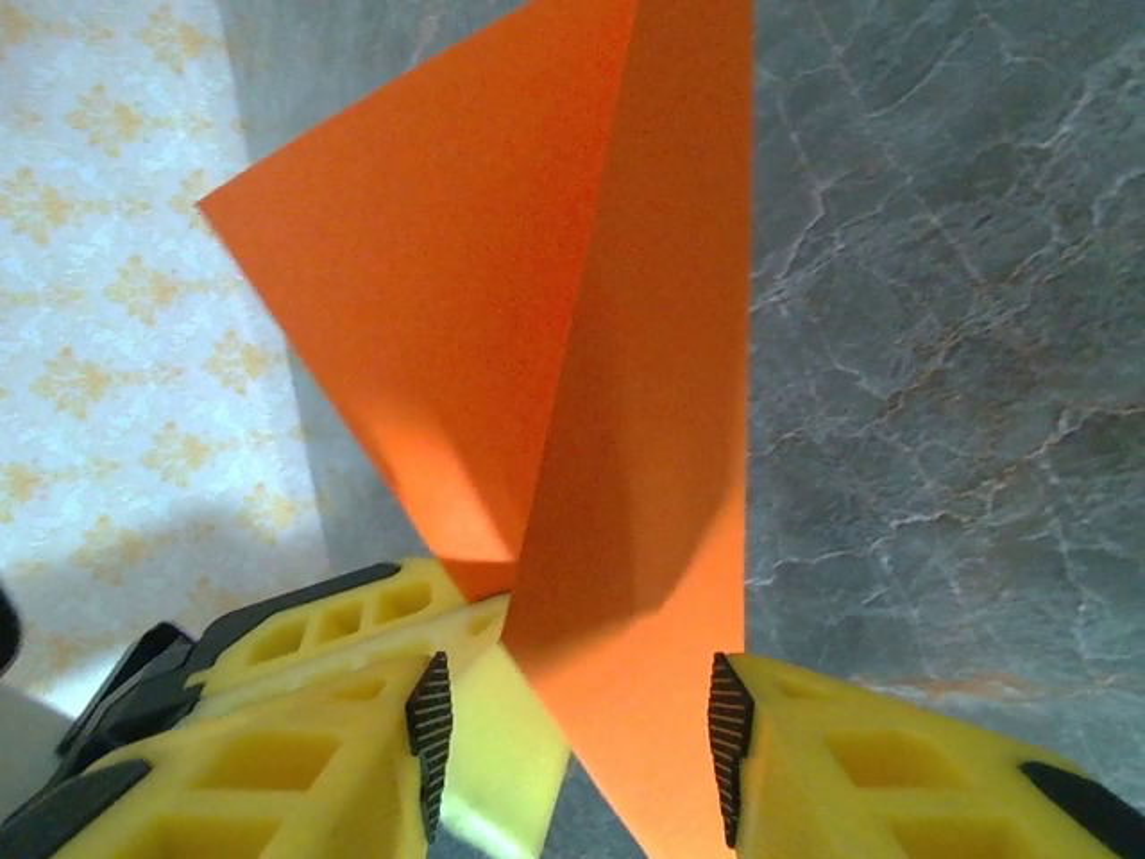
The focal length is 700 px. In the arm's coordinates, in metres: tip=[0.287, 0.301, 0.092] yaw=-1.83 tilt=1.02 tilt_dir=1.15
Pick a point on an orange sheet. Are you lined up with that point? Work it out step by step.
Orange sheet: pixel (498, 255)
Going straight down, the gripper lands at: (699, 637)
Error right in the image ~ -0.024 m
Error up in the image ~ 0.055 m
Image right, in the arm's axes = (cos(yaw), sin(yaw)) = (cos(-1.83), sin(-1.83)) = (-0.256, -0.967)
Image up, in the arm's axes = (-sin(yaw), cos(yaw)) = (0.967, -0.256)
Move = error right * image right + error up * image up = -0.024 * (-0.256, -0.967) + 0.055 * (0.967, -0.256) = (0.059, 0.009) m
Goal = tip + move = (0.287, 0.301) + (0.059, 0.009) = (0.346, 0.310) m
Length of the move = sqrt(0.059**2 + 0.009**2) = 0.060 m
Lined up (within 0.02 m)? 0.060 >= 0.02, so no
